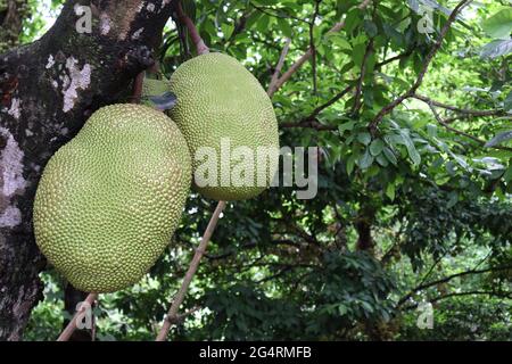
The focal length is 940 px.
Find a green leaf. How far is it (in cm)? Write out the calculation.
Pixel: (411, 148)
Endpoints: (402, 130), (418, 164)
Apparent span = sqrt((418 - 402)^2 + (164 - 130)^2) = 38 px
Actual span ≈ 10.8 cm
Distance = focal length * actual span / apparent span = 940 * 10.8 / 38 = 267.2 cm
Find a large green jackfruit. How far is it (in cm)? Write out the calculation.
Pixel: (112, 198)
Endpoints: (73, 284), (153, 109)
Apparent span = sqrt((153 - 73)^2 + (284 - 109)^2) = 192 px
Actual span ≈ 38.6 cm
Distance = focal length * actual span / apparent span = 940 * 38.6 / 192 = 189.0 cm
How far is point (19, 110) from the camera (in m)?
1.87
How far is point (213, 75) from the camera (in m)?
2.13
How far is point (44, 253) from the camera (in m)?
1.86
